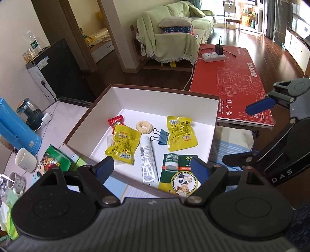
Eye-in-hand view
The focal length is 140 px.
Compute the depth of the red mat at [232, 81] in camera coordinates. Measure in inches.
25.4 in.
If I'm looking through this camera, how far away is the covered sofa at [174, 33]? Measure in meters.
1.544 m.
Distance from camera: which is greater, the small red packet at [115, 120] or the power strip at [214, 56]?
The power strip.
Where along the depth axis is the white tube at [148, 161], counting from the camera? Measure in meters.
0.359 m.
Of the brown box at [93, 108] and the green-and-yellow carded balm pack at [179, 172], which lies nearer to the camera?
The green-and-yellow carded balm pack.
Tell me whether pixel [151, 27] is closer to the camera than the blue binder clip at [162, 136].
No.
